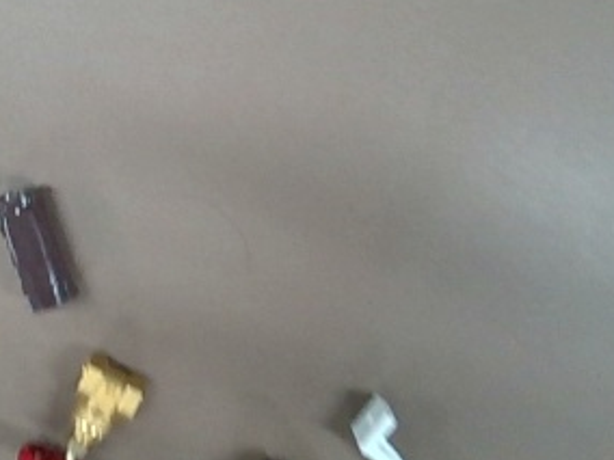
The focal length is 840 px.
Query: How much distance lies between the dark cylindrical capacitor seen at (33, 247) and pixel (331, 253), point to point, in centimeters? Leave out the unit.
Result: 16.0
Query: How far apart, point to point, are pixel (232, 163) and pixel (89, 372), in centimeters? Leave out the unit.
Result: 13.4
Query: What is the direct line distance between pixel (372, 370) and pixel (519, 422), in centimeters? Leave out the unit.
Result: 9.2
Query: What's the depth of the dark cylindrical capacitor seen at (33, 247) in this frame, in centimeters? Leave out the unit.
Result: 41.2
